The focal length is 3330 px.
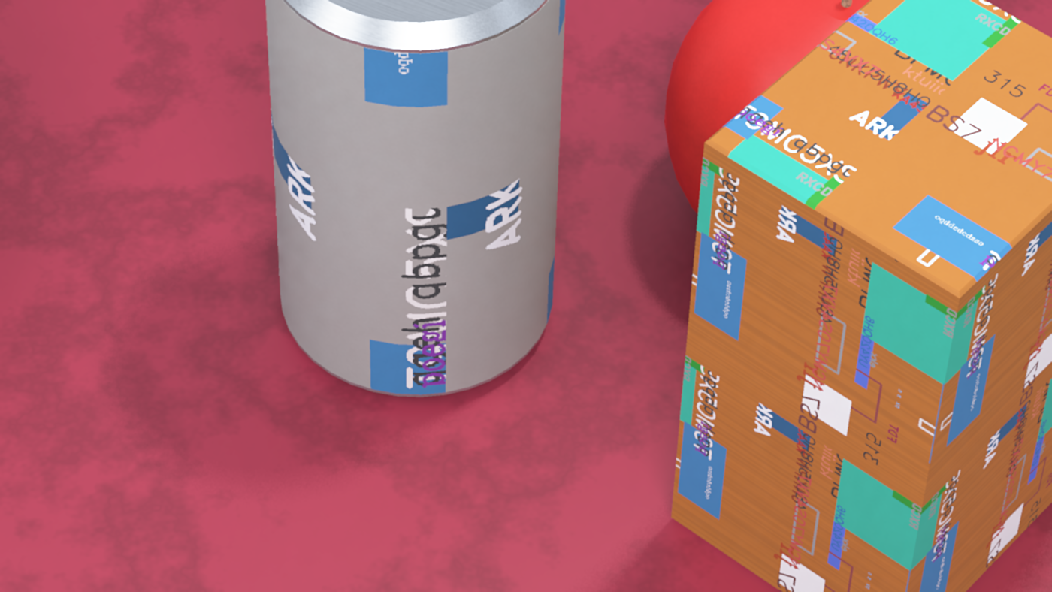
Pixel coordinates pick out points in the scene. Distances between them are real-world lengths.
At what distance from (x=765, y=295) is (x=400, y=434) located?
125 millimetres

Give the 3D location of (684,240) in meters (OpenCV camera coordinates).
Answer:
(0.039, -0.014, 0.826)

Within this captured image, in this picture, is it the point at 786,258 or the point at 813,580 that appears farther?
the point at 813,580

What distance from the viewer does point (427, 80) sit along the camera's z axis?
0.707 m

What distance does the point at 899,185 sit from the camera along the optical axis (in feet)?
2.187

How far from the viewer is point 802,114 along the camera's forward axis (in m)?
0.679

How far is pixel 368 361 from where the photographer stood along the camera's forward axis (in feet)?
2.553

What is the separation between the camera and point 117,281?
31.99 inches

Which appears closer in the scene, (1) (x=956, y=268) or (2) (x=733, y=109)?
(1) (x=956, y=268)

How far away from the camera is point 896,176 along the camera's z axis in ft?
2.192

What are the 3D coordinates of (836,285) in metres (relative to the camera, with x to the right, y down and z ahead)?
(0.063, -0.002, 0.672)

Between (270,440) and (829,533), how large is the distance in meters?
0.138

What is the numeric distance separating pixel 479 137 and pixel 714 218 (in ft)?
0.211

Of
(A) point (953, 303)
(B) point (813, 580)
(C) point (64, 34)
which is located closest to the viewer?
(A) point (953, 303)

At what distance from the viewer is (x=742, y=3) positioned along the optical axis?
30.87 inches

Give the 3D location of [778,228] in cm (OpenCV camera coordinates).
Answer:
(5.1, -1.4, 67.4)

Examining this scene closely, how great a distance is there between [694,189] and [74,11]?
0.186 metres

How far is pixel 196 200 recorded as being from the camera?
0.831m

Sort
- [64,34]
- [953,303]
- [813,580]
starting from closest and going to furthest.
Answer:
[953,303] → [813,580] → [64,34]

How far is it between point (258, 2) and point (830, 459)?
0.245 m

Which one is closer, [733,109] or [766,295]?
[766,295]

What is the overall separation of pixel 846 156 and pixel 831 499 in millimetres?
86

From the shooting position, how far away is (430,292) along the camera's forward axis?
2.486 feet
